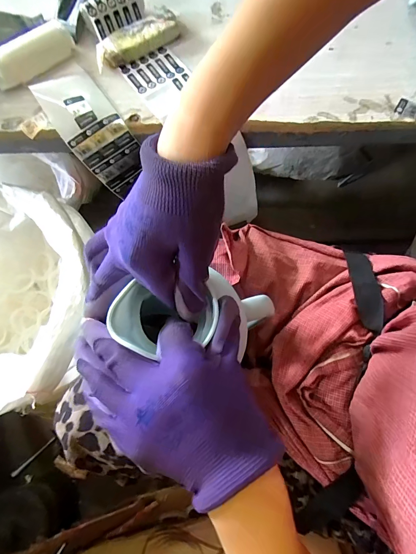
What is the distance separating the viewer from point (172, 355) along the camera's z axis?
20.6 centimetres

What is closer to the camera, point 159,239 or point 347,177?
point 159,239

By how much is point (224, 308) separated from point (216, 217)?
71 mm

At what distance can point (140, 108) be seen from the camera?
0.501 m

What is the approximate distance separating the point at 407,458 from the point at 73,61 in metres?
0.706

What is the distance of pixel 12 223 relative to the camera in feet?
1.890

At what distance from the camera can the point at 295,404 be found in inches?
15.62

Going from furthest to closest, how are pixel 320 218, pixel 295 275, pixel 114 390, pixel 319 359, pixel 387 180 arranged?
pixel 387 180, pixel 320 218, pixel 295 275, pixel 319 359, pixel 114 390

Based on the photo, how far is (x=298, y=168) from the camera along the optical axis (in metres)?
1.042

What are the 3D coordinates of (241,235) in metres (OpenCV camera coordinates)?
(0.054, -0.068, 0.499)

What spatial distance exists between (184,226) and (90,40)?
0.561 meters

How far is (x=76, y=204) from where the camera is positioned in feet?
2.760

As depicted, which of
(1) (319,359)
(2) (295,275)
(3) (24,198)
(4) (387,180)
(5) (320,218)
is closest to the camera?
(1) (319,359)

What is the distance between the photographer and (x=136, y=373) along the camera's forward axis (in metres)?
0.211

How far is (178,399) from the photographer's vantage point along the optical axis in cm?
18.8

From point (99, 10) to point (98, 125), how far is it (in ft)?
0.675

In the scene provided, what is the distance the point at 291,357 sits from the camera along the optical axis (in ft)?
1.443

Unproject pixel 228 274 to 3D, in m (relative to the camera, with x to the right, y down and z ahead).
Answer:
(0.030, -0.003, 0.444)

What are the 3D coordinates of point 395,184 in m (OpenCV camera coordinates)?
(0.658, -0.327, 1.075)

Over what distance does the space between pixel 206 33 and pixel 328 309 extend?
1.723 ft

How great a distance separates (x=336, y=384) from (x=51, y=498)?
685 mm

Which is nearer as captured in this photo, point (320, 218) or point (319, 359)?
point (319, 359)

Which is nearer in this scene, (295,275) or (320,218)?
(295,275)
